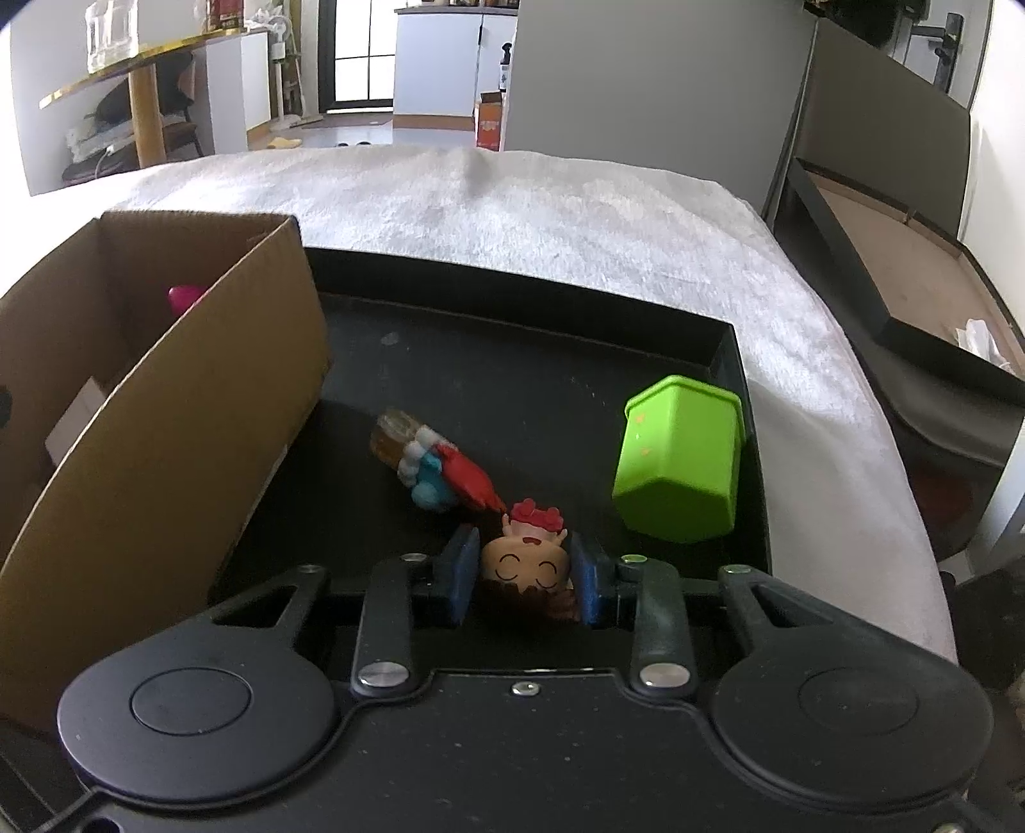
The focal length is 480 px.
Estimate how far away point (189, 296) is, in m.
0.166
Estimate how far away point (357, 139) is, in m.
2.160
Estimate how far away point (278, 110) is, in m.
2.327
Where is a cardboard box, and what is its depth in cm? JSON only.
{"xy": [191, 398], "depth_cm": 12.1}
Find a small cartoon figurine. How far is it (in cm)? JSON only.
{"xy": [528, 557], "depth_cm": 12.6}
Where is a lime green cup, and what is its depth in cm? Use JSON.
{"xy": [678, 455], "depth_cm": 17.1}
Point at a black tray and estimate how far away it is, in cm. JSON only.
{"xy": [545, 379], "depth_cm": 25.4}
